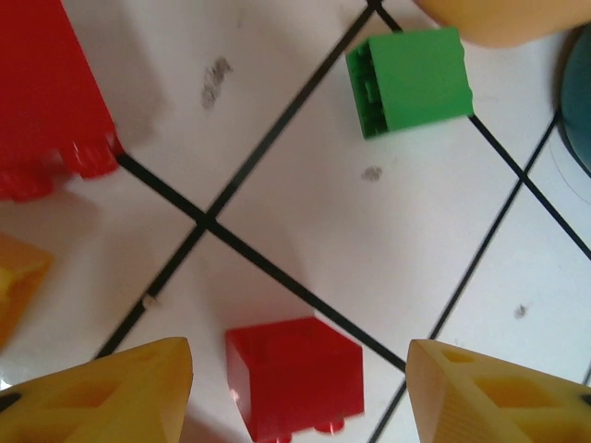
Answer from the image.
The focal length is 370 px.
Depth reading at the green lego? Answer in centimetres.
Roughly 12.2 cm
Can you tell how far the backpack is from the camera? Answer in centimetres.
No backpack visible
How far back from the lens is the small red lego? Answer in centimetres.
Roughly 9.2 cm
